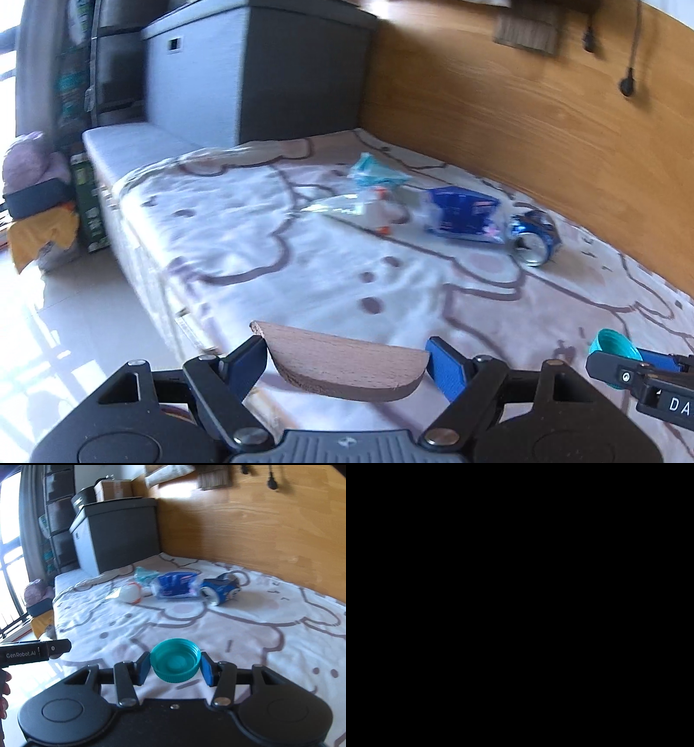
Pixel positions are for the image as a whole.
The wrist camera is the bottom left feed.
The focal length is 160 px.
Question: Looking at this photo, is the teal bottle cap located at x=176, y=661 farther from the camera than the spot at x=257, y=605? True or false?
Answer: False

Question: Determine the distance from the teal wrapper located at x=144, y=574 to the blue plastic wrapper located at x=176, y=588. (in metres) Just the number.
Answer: 0.135

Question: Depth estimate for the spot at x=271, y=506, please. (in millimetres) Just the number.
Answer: 342

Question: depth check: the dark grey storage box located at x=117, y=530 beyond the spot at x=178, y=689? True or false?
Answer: True

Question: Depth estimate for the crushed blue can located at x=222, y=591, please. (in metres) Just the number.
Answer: 0.346

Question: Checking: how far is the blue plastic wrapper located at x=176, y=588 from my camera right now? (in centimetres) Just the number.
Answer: 42.9

